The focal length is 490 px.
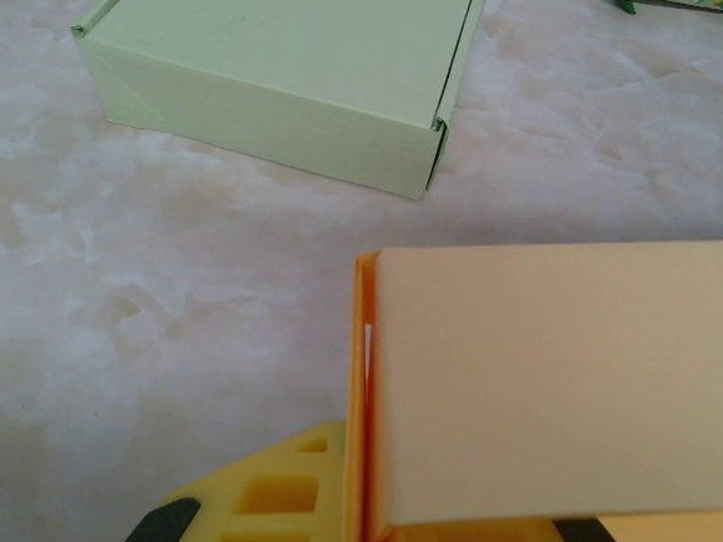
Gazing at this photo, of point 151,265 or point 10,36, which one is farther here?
point 10,36

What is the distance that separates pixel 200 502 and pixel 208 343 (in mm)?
118

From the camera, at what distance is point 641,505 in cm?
4.7

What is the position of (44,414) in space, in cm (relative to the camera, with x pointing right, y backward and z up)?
(-10.2, -15.9, -4.6)

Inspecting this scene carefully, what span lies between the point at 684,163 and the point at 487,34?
12.6cm

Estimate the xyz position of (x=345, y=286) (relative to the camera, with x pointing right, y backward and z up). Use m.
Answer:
(-0.006, -0.191, -0.006)

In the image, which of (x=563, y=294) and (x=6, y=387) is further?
(x=6, y=387)

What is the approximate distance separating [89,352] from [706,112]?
31.6 centimetres

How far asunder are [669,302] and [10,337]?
0.638ft

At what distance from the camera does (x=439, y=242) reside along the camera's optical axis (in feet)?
0.67

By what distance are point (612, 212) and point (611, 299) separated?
7.00 inches

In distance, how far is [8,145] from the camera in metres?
0.21

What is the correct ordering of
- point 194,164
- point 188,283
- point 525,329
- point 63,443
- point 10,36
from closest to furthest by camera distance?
point 525,329
point 63,443
point 188,283
point 194,164
point 10,36

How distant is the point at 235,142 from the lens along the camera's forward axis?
0.699 feet

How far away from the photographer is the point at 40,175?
204 mm

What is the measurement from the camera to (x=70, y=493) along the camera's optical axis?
0.487 feet

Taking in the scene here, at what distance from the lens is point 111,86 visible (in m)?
0.20

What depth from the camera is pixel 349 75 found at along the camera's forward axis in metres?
0.19

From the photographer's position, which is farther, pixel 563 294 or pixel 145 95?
pixel 145 95

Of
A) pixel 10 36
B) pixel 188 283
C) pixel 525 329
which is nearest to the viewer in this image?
pixel 525 329

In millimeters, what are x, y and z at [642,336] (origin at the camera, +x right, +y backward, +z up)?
(35, -60, -8)

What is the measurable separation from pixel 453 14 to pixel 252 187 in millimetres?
117

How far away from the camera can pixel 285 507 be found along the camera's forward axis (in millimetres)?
72
